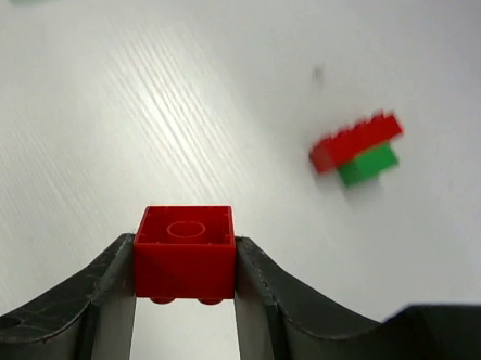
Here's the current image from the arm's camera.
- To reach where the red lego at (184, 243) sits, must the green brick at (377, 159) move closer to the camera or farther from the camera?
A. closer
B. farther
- A
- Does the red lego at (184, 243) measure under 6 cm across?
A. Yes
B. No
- A
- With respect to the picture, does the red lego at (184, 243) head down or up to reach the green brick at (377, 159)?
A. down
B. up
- B
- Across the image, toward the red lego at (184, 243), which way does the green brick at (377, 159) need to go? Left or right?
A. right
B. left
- B
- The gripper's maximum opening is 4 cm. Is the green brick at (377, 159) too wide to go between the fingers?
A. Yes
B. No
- B
